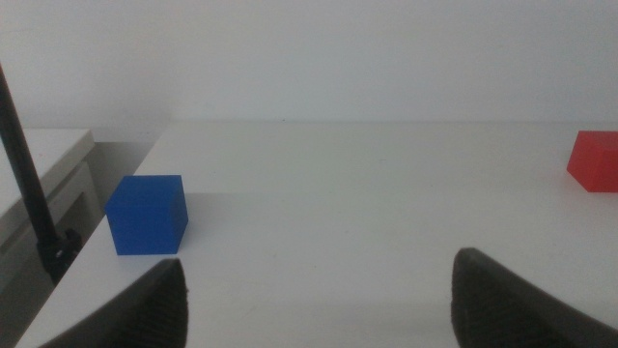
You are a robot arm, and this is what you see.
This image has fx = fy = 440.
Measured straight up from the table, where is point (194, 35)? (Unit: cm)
It's 12.7 cm up.

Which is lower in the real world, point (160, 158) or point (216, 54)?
Point (160, 158) is lower.

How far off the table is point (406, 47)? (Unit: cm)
Its height is 11.0 cm.

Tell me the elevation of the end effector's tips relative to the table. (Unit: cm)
The drop is 16.7 cm.

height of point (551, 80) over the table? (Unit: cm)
It's 6.3 cm up.

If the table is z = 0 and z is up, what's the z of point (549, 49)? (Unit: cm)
Its height is 10.6 cm.

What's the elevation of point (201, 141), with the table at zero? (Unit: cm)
Its height is 0.0 cm.

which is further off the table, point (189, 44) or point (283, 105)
Point (189, 44) is higher.

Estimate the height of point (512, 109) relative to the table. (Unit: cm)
It's 2.2 cm up.

